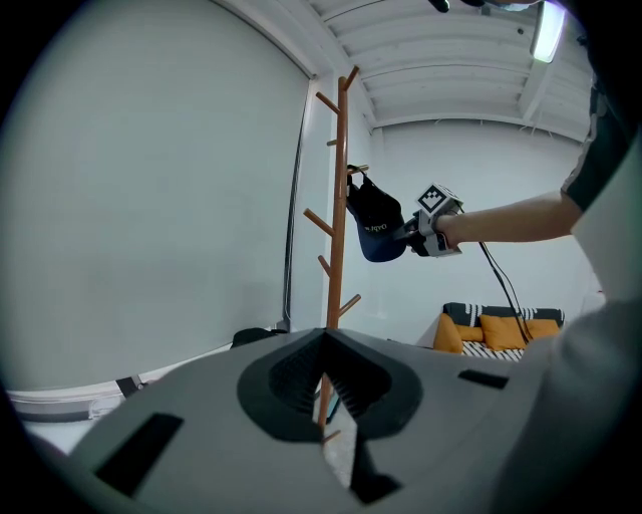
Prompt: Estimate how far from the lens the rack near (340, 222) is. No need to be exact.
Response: 0.4 metres

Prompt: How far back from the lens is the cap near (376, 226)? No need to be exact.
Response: 0.4 metres

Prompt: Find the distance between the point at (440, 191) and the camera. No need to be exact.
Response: 0.3 metres

